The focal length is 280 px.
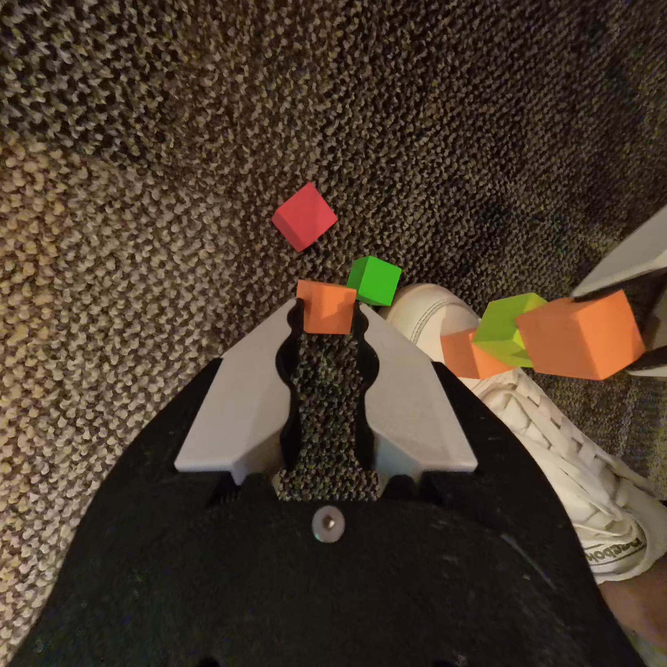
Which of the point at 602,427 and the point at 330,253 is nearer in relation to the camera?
the point at 330,253

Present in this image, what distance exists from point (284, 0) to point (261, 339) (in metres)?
0.20

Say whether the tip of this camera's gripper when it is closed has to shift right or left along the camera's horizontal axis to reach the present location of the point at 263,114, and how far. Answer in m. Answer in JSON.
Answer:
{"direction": "left", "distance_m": 0.041}

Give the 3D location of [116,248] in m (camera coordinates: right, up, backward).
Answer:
(-0.115, 0.045, -0.148)

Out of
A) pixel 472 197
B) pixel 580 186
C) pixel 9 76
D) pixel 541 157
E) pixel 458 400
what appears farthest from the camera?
pixel 580 186

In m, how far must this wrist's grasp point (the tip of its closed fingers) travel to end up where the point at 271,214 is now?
0.07

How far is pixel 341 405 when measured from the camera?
20.8 centimetres

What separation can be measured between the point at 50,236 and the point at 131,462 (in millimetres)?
142

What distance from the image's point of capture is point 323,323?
14.6cm

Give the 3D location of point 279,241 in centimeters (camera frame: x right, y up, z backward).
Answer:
(-3.4, 5.8, -17.7)

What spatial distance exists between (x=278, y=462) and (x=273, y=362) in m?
0.03

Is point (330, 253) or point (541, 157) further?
point (541, 157)

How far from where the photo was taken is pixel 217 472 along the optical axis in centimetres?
6.2

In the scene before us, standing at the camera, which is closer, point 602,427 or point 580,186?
point 580,186

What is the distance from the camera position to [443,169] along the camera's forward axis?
0.700 ft

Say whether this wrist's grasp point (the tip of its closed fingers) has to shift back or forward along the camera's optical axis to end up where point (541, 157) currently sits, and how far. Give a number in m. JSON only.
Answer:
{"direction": "forward", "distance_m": 0.095}

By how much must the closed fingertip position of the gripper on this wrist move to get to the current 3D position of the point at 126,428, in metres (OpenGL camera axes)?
(-0.118, -0.069, -0.007)

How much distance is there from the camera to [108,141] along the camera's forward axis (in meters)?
0.14

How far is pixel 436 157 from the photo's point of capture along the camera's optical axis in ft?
0.69

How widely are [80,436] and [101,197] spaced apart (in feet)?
0.42

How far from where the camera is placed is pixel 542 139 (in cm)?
24.5

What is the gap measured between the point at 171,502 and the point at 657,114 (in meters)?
0.52

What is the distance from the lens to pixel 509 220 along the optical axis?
24.4 centimetres

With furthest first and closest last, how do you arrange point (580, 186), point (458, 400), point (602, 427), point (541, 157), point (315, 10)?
point (602, 427) > point (580, 186) > point (541, 157) > point (315, 10) > point (458, 400)

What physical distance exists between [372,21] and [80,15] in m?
0.16

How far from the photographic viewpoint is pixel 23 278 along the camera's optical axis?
136 mm

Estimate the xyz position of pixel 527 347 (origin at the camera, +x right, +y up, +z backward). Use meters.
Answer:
(0.083, -0.006, -0.119)
